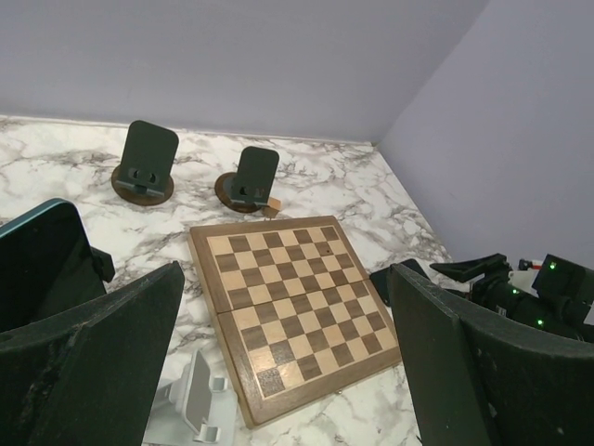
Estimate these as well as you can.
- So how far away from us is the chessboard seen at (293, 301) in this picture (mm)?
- 545 millimetres.
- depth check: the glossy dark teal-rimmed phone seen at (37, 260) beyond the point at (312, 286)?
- No.
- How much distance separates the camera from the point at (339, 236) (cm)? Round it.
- 68 centimetres.
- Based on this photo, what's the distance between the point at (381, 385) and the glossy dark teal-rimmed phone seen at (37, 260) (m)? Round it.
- 0.50 metres.
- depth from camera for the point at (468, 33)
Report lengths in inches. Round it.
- 32 inches.
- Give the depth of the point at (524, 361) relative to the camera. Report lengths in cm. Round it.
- 6 centimetres.
